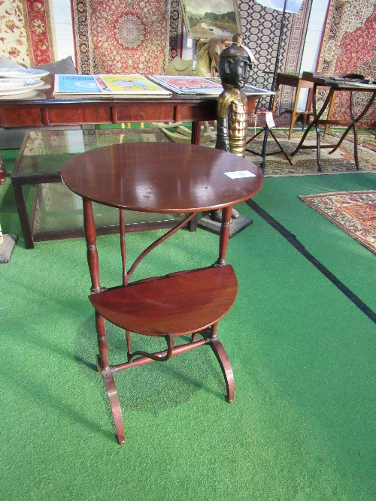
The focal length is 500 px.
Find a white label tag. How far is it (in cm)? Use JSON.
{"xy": [240, 174], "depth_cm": 120.8}
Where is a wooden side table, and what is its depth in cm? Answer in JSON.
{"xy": [170, 291], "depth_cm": 130.4}
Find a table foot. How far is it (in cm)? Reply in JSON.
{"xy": [114, 404], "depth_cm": 128.0}
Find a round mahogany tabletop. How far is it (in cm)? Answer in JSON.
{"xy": [161, 176], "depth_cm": 117.7}
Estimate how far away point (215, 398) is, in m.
1.397
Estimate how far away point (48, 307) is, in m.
1.675
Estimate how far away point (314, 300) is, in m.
1.786
